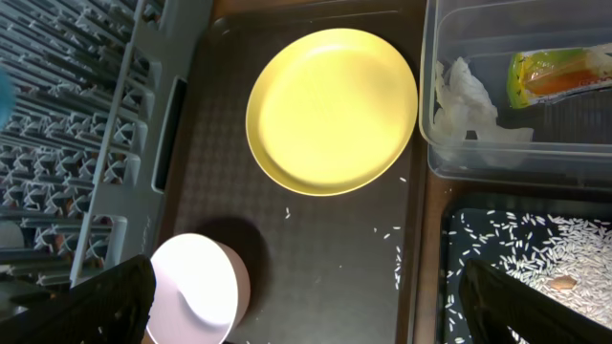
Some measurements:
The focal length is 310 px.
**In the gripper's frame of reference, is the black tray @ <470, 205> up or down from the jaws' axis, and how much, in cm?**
7.3 cm down

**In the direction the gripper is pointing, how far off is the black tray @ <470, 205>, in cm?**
16.8 cm

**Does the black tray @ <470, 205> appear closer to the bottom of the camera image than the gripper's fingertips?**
No

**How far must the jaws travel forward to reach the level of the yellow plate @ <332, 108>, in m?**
0.268 m

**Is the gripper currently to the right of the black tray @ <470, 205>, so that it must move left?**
No

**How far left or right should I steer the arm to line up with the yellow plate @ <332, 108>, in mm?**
30 mm to the right

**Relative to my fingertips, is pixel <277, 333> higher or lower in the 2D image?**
Lower

